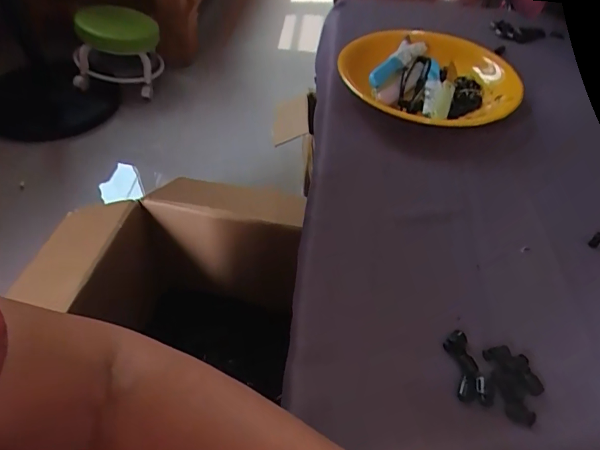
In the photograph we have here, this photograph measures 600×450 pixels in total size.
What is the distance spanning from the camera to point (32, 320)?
25.8 cm

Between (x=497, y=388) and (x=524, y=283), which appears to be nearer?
(x=497, y=388)

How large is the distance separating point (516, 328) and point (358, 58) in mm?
415

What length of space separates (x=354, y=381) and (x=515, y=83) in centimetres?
46.7

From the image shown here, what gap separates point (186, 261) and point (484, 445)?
25.51 inches

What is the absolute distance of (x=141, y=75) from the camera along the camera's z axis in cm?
132.6

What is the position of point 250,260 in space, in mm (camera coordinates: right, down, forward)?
(-95, 68, 827)

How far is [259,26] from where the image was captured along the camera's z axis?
7.614ft

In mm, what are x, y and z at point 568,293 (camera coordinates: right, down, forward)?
(255, 65, 409)

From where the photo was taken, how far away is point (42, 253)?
824 millimetres

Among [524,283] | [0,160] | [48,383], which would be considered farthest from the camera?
[0,160]

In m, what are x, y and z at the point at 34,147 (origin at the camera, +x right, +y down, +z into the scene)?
(-0.739, -0.217, 1.201)

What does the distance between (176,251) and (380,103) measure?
1.583ft

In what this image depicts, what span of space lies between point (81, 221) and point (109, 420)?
59.7 cm

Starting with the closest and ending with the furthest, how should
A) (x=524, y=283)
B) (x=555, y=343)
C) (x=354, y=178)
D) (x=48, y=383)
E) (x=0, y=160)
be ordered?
(x=48, y=383)
(x=555, y=343)
(x=524, y=283)
(x=354, y=178)
(x=0, y=160)

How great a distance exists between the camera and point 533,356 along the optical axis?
35.6cm

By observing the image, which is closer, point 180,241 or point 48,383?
point 48,383

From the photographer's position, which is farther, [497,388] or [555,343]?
[555,343]

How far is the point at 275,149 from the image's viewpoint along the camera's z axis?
1.121 meters

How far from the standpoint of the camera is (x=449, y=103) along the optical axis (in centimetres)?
59.2

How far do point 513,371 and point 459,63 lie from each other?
1.649 feet

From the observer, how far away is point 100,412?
10.26 inches

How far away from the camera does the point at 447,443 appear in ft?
1.008
